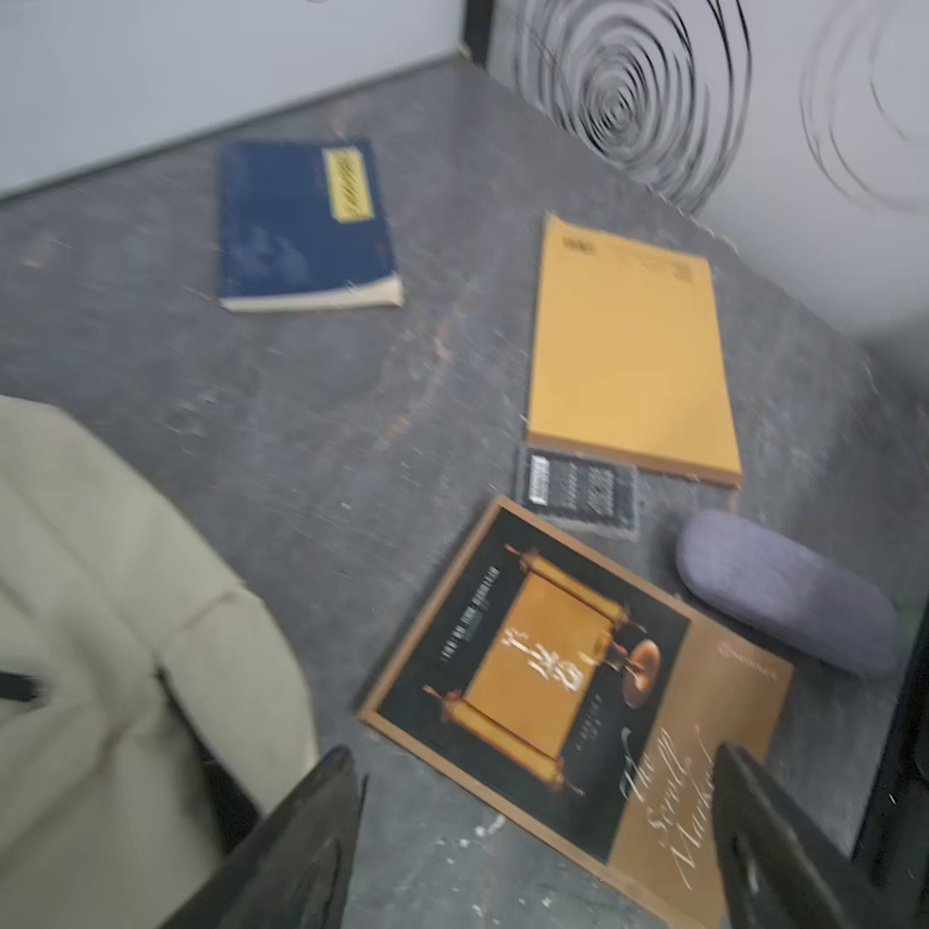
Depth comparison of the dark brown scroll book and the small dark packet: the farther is the small dark packet.
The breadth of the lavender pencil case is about 0.06 meters.
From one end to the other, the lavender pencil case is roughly 0.17 meters.
